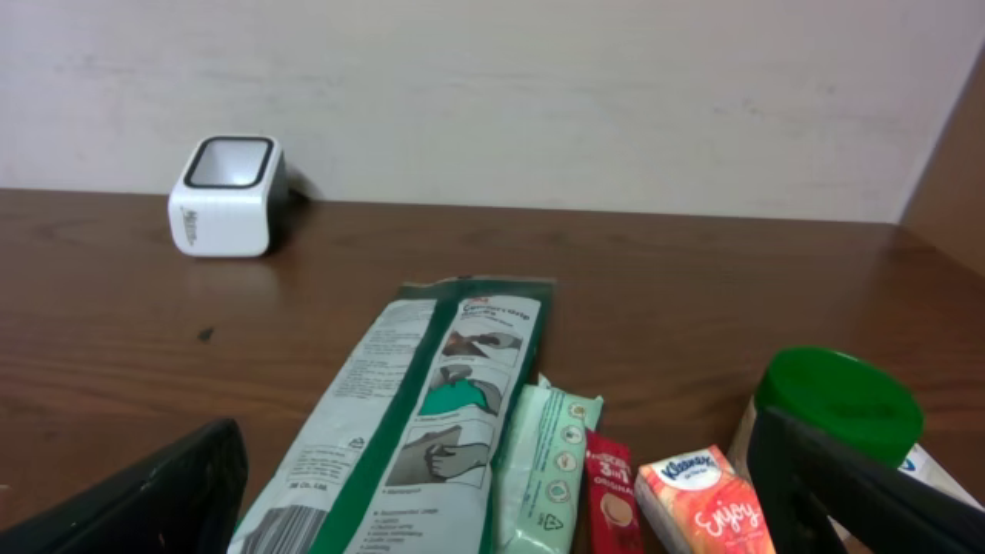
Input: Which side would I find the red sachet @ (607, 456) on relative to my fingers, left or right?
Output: right
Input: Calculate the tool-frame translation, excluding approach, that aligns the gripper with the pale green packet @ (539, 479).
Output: 2.7 centimetres right, 13.7 centimetres down
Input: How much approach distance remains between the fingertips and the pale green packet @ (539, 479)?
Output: 12.3 centimetres
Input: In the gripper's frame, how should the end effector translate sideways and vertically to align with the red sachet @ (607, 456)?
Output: 6.8 centimetres right, 14.4 centimetres down
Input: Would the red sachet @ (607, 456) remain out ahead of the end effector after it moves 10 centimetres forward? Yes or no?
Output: yes
